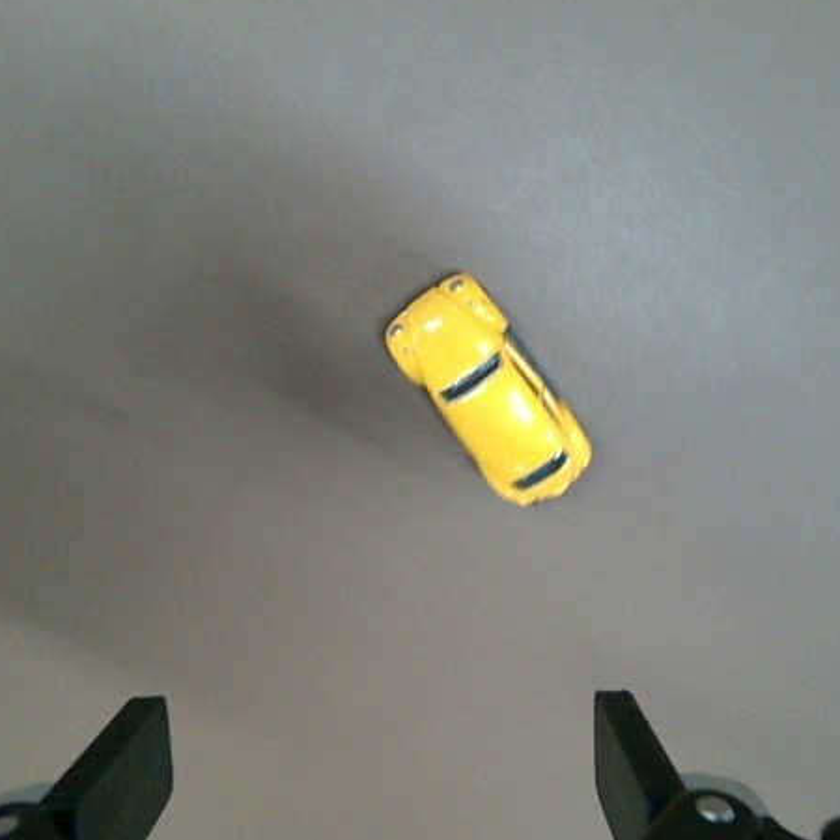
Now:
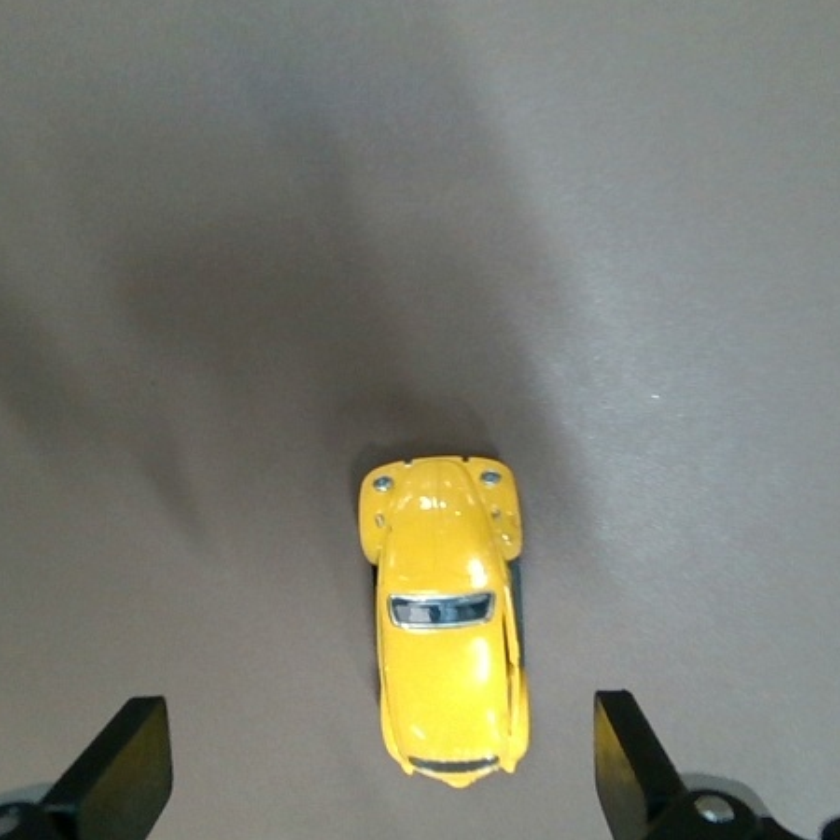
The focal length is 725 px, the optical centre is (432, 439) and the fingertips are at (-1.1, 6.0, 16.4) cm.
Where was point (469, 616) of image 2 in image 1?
[491, 374]
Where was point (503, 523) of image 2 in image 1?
[482, 309]
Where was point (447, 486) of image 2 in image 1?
[436, 308]
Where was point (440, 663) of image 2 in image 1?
[491, 412]
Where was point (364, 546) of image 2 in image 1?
[407, 374]
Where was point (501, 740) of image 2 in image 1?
[564, 443]
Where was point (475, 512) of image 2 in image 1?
[461, 313]
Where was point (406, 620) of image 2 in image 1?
[454, 398]
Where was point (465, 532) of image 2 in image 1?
[463, 328]
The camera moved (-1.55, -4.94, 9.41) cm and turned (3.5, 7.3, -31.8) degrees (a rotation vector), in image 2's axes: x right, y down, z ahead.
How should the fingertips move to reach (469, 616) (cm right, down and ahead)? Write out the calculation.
Match in image 1: (491, 374)
Lens distortion: small
With the camera's turn undone = (491, 374) rotated by (-3.5, -7.3, 31.8) degrees = (416, 432)
Shift in y = 432 − 616 = -184 px
Pixels from centre = 432 − 439 = -7 px
Depth = (focal length × move down − pixels from centre × move ahead) / shift = (725 × (-4.94) − (-7) × 9.41) / (-184) = (-3581.5 − (-65.87)) / (-184) = -3515.63 / (-184) = 19.1 cm
Right of the camera = (x − centre x) × depth / focal length = (469 − 432) × 19.1 / 725 = 1.0 cm
Down from the camera = (y − centre y) × depth / focal length = (616 − 439) × 19.1 / 725 = 4.7 cm
From the fingertips = (right, down, depth) − fingertips = (1.0, 4.7, 19.1) − (-1.1, 6.0, 16.4) = (2.1, -1.3, 2.7) cm
If I closed now, would that point be between the fingertips? no
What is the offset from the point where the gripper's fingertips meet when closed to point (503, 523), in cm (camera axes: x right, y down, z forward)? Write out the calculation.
Match in image 1: (482, 309)
Lens distortion: small
With the camera's turn undone = (482, 309) rotated by (-3.5, -7.3, 31.8) degrees = (442, 373)
Shift in y = 373 − 523 = -150 px
Pixels from centre = 373 − 439 = -66 px
Depth = (focal length × move down − pixels from centre × move ahead) / shift = (725 × (-4.94) − (-66) × 9.41) / (-150) = (-3581.5 − (-621.06)) / (-150) = -2960.44 / (-150) = 19.7 cm
Right of the camera = (x − centre x) × depth / focal length = (503 − 432) × 19.7 / 725 = 1.9 cm
Down from the camera = (y − centre y) × depth / focal length = (523 − 439) × 19.7 / 725 = 2.3 cm
From the fingertips = (right, down, depth) − fingertips = (1.9, 2.3, 19.7) − (-1.1, 6.0, 16.4) = (3.0, -3.7, 3.3) cm
If I closed now, would that point be between the fingertips? no
